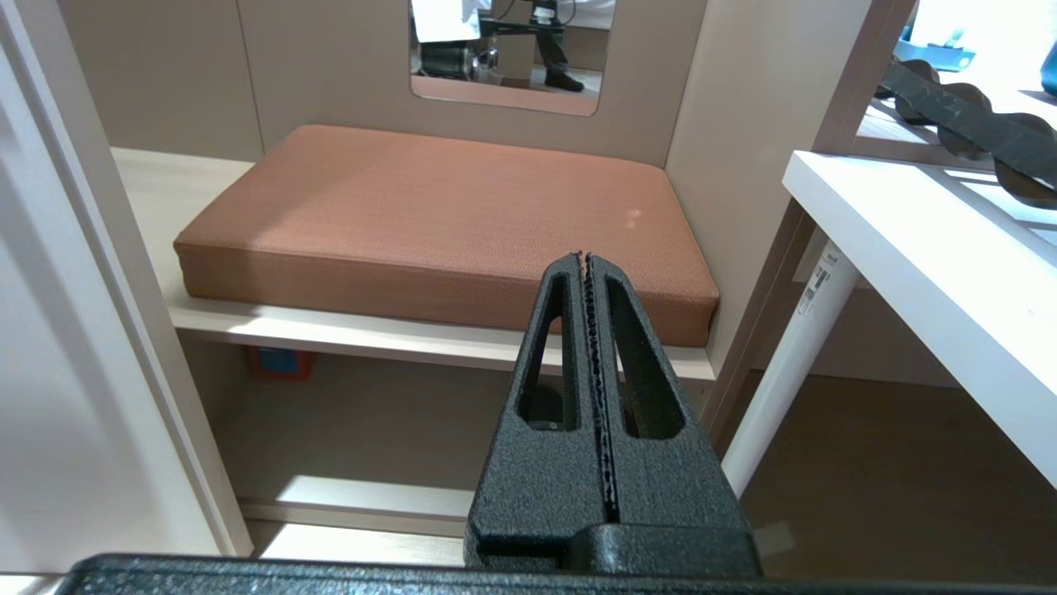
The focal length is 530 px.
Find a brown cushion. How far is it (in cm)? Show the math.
Location: (445, 215)
Edges: (207, 206), (702, 257)
Span in pixels = √((702 - 207)² + (257 - 206)²) = 498 px
Real span ≈ 66.8 cm
Distance = focal length · real span / span in pixels = 530 · 66.8 / 498 = 71.1 cm
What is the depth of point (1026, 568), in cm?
98.8
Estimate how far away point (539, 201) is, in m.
0.814
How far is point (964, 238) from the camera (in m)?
0.376
